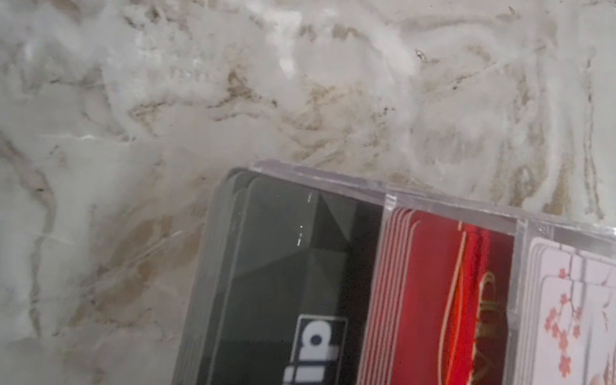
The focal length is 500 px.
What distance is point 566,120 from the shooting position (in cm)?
16.6

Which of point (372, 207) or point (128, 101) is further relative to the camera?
point (128, 101)

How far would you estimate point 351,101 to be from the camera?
185 millimetres

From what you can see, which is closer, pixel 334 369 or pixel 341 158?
pixel 334 369

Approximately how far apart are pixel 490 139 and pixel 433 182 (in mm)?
25

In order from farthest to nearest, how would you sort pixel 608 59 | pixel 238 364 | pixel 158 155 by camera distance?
1. pixel 158 155
2. pixel 608 59
3. pixel 238 364

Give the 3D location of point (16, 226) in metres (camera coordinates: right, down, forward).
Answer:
(-0.106, 0.010, 0.210)

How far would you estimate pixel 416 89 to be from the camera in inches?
7.08

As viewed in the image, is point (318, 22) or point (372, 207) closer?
point (372, 207)

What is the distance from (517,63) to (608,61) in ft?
0.107

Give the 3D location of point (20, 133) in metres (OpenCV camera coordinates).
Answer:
(-0.108, -0.023, 0.214)

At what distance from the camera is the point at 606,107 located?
0.163 metres

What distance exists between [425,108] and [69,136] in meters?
0.136

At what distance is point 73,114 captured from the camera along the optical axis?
21.0cm

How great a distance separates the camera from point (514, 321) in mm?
119

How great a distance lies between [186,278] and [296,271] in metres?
0.081

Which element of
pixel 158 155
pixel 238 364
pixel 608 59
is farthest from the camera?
pixel 158 155

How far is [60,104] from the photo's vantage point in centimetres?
21.2

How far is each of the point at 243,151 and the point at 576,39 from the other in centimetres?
12.9

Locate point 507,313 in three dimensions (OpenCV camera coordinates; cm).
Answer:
(4.9, 2.8, 12.0)

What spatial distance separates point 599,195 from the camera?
161 millimetres

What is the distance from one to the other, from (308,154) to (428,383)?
9.1cm

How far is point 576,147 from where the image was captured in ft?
0.539
